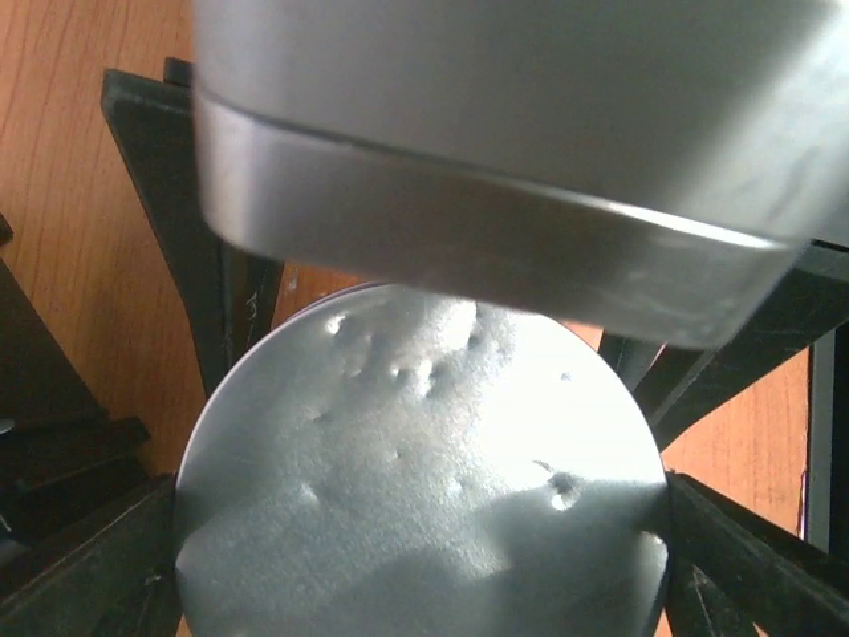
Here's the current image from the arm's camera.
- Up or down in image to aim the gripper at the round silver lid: Up.
